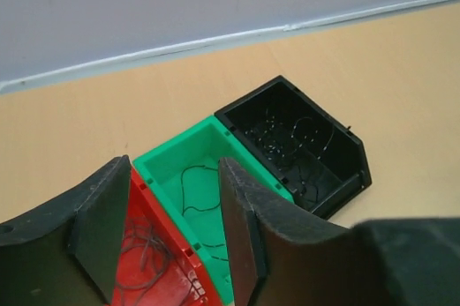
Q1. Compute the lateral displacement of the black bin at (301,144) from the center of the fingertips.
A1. 0.171 metres to the right

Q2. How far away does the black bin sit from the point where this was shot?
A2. 0.497 metres

